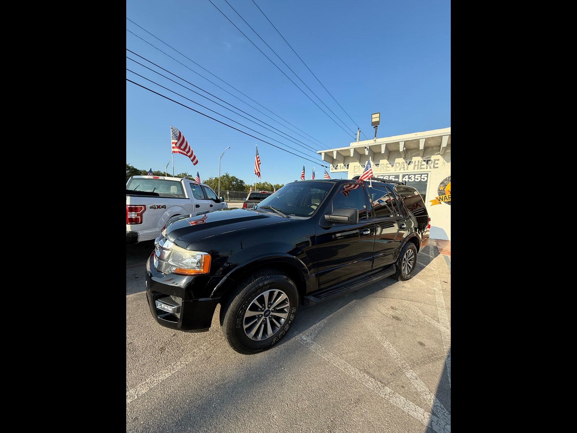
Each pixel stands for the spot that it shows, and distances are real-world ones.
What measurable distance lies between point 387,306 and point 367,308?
0.37 meters

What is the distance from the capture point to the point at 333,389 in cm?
188

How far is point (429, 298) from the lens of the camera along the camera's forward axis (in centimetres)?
371

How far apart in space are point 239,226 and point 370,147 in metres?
10.6

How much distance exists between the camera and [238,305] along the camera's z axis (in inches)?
83.1

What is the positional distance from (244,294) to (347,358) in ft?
4.24

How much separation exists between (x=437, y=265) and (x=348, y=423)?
5.43 m

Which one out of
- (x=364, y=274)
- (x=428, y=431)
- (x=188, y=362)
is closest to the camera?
(x=428, y=431)

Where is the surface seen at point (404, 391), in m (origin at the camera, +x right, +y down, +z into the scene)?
(1.02, 1.55, 1.88)

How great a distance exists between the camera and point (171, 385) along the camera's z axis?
191 centimetres

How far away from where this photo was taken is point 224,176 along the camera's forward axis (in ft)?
157

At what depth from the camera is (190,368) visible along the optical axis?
2.09 m

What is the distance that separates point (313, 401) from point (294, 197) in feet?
8.30

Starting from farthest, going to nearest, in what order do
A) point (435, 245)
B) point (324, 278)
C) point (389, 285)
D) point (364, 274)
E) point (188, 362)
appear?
point (435, 245) > point (389, 285) > point (364, 274) > point (324, 278) > point (188, 362)

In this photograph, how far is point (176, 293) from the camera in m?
2.00

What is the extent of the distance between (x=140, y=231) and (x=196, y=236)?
148 inches

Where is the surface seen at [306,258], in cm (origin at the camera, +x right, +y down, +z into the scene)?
(22, 50, 256)

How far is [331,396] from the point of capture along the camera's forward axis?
181cm

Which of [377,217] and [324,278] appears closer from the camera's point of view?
[324,278]

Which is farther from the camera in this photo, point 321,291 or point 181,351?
point 321,291

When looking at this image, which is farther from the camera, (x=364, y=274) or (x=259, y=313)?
(x=364, y=274)

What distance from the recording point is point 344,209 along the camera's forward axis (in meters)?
2.60

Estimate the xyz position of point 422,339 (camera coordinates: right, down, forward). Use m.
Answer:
(1.65, 1.50, 2.61)
